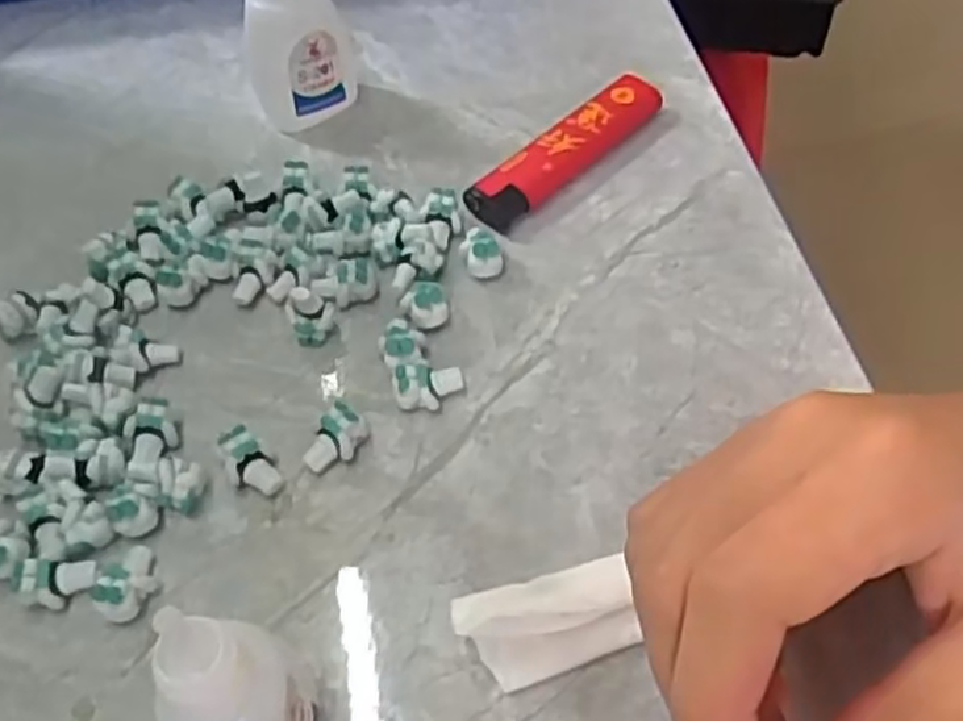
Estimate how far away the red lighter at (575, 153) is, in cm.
31.8
